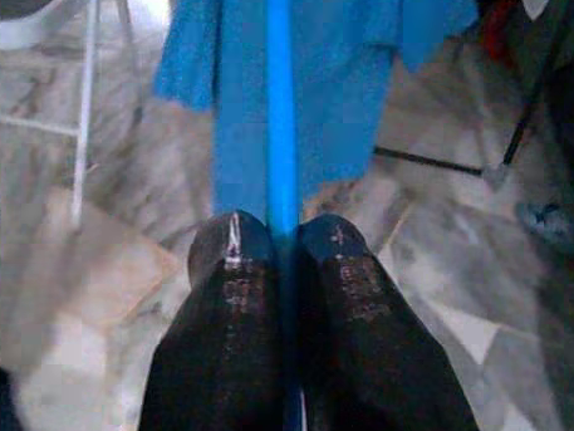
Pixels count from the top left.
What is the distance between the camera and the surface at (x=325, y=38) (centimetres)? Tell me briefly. Along the camera's viewing axis, the surface at (x=325, y=38) is 59.5 cm out.
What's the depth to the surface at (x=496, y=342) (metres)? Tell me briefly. The surface at (x=496, y=342) is at a depth of 0.920 m.
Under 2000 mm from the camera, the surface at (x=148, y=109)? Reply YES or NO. YES
